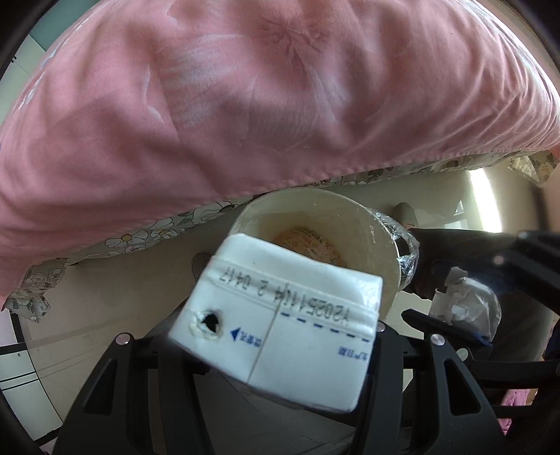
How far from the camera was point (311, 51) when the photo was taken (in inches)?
3.03

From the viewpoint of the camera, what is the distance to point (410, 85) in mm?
93

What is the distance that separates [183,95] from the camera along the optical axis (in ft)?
0.262

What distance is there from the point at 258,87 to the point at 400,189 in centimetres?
60.9

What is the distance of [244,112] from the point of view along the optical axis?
0.096m

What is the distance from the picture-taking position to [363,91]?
0.326 feet

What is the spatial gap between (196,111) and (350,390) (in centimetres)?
12.8

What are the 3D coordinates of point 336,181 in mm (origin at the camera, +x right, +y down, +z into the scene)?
(77, -72, 294)

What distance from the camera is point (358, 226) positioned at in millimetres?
295

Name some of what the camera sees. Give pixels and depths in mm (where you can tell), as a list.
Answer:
- paper ball (466, 305)
- white round trash bin (378, 245): 281 mm
- floral bed sheet (140, 238): 250 mm
- pink quilt (245, 105): 93 mm
- white milk carton (280, 336)

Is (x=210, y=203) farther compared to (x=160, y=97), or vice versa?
(x=210, y=203)

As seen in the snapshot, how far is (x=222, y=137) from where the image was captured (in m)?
0.106

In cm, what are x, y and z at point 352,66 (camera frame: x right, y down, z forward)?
(3.7, -8.9, 8.5)

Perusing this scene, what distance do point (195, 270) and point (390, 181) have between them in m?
0.605

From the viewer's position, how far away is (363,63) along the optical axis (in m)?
0.083

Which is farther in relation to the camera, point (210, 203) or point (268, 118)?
point (210, 203)

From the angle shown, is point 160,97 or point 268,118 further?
point 268,118

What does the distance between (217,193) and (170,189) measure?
0.039 m
